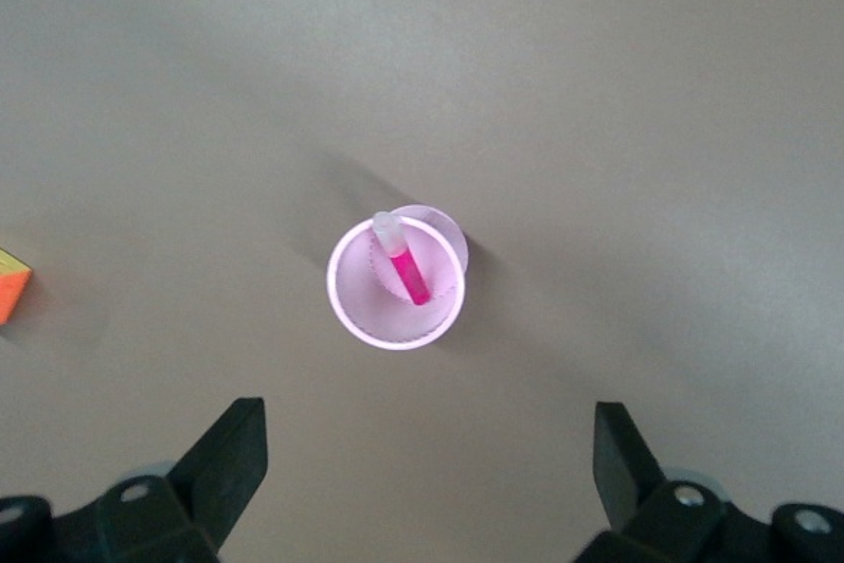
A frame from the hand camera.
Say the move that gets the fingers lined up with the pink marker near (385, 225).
Left by 3.9 centimeters, up by 4.5 centimeters.
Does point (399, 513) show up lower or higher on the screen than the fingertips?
Lower.
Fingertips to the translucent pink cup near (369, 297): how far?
Around 26.6 centimeters.
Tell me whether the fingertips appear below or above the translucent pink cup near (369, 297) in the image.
Below.
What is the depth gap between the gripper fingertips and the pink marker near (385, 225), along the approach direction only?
Around 18.4 centimeters.
